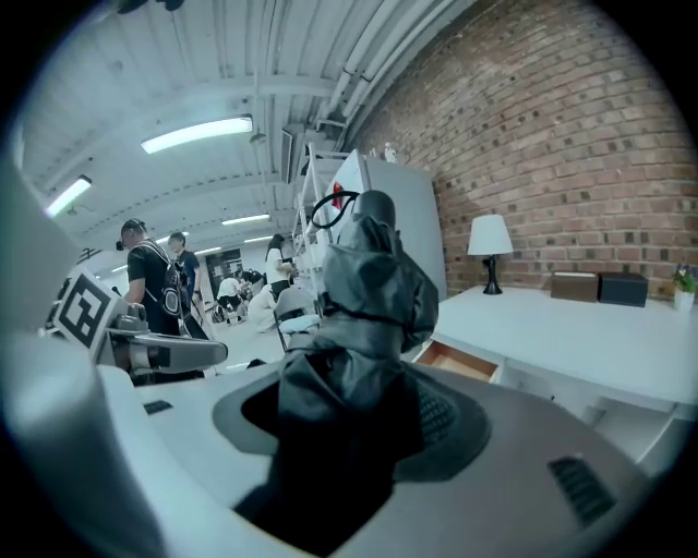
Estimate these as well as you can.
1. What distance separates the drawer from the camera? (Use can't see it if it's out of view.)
531 mm
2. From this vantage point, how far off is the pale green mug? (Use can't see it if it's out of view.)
can't see it
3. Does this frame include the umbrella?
no
